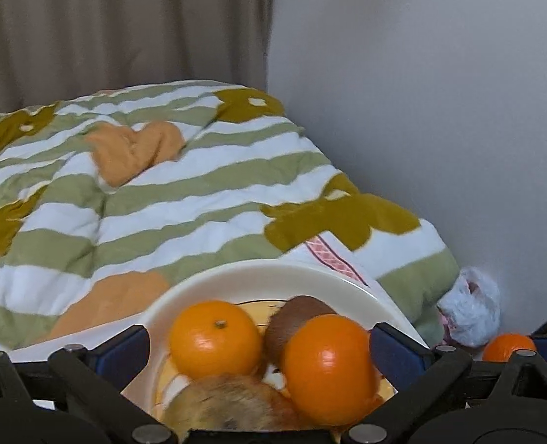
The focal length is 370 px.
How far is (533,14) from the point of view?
0.41m

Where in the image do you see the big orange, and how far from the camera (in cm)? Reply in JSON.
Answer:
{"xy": [330, 370], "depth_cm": 16.3}

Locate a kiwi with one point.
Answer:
(295, 321)

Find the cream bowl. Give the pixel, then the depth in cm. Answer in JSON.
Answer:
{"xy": [261, 277], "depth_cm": 27.1}

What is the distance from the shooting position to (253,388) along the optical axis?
0.17 metres

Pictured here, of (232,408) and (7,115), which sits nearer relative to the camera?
(232,408)

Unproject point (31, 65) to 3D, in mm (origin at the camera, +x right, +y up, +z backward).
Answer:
(-798, 543, -954)

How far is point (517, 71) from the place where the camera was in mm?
485

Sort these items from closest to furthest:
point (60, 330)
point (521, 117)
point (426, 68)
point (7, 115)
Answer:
point (60, 330), point (521, 117), point (426, 68), point (7, 115)

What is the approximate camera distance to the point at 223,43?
1230 mm

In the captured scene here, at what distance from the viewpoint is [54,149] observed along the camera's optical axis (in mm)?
742

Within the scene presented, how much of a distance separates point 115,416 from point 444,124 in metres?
0.75

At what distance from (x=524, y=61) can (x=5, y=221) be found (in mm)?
936

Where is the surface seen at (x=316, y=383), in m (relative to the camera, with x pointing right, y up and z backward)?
(0.021, -0.076, -0.162)

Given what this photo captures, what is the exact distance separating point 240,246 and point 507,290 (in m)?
0.53

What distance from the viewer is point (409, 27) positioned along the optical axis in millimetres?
659

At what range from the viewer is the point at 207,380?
0.17 metres

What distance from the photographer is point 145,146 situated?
0.74m

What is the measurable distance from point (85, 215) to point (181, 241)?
19.5cm

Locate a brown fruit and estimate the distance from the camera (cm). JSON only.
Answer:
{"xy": [231, 404], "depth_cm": 15.6}

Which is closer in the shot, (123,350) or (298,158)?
(123,350)
